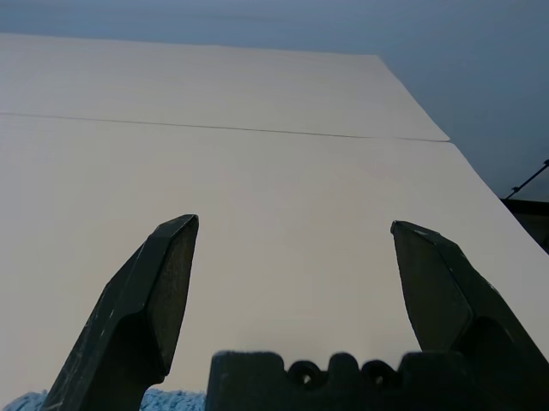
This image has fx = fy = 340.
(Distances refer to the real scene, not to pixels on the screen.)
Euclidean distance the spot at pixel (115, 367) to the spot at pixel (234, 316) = 5.9 inches
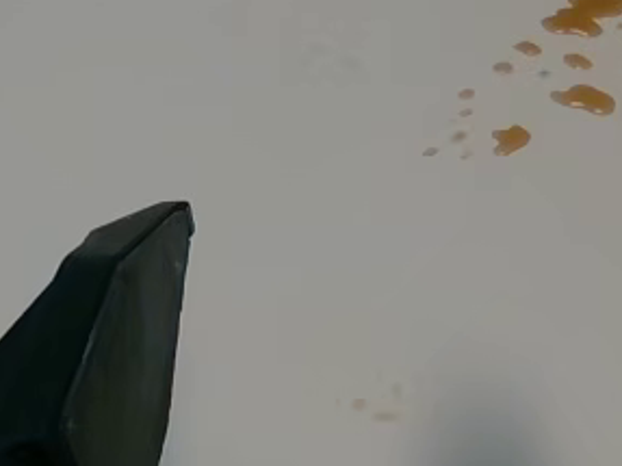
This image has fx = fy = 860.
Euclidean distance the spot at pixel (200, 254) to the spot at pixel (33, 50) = 3.6 inches
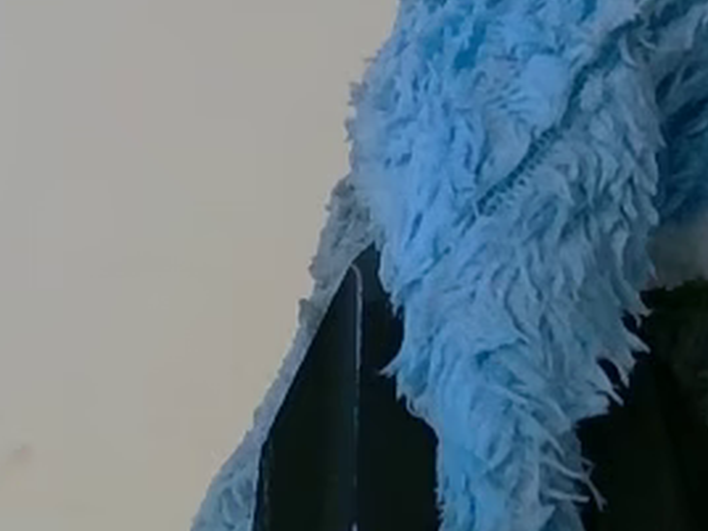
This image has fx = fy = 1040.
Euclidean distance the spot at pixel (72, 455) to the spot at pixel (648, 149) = 4.0 inches
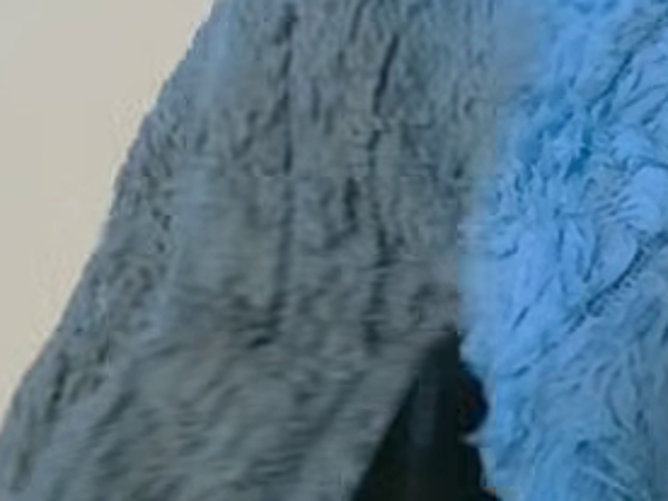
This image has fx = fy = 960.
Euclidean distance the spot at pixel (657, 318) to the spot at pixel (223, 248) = 2.4 inches
